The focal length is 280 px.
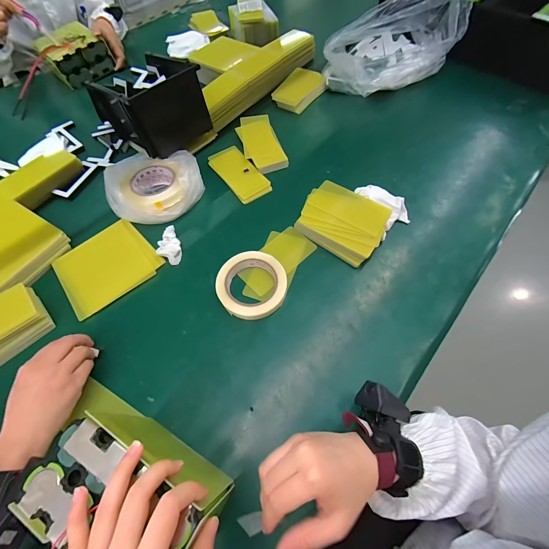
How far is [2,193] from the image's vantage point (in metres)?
0.507

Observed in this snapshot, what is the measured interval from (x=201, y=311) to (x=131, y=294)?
0.129 m

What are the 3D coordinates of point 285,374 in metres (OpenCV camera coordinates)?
(0.015, 0.141, 0.388)

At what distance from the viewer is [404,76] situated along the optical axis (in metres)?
0.631

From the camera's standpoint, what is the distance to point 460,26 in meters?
0.596

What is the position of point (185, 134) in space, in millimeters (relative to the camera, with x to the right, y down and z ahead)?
(-179, -283, 555)

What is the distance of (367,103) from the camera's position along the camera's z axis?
69.0 centimetres

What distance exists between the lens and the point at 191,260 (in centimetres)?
48.5

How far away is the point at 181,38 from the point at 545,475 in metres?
1.157

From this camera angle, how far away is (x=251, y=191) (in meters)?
0.549

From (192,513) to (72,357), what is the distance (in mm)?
260

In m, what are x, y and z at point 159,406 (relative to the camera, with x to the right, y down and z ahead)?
(-0.157, 0.180, 0.376)

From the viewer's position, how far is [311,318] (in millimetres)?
427

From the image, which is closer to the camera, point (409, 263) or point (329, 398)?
point (329, 398)

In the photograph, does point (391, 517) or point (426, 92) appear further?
point (426, 92)

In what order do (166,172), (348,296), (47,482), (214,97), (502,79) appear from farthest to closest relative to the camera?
(502,79)
(214,97)
(166,172)
(348,296)
(47,482)

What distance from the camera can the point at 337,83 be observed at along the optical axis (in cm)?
66.8

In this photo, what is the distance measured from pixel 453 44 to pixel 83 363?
3.068 feet

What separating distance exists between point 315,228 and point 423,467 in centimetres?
35.5

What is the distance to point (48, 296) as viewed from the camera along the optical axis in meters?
0.460

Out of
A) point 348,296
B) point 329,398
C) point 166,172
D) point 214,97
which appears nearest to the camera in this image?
point 329,398

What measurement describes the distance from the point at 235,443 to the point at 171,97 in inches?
22.83

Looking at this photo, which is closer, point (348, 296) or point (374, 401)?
point (374, 401)
